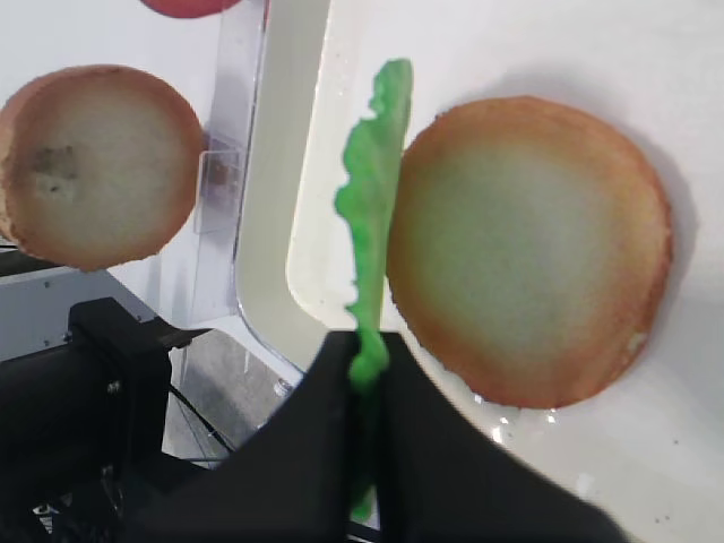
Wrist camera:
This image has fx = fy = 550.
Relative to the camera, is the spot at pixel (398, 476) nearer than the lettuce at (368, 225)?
Yes
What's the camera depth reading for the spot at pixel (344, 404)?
Approximately 0.088 m
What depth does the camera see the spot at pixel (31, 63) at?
Approximately 0.414 m
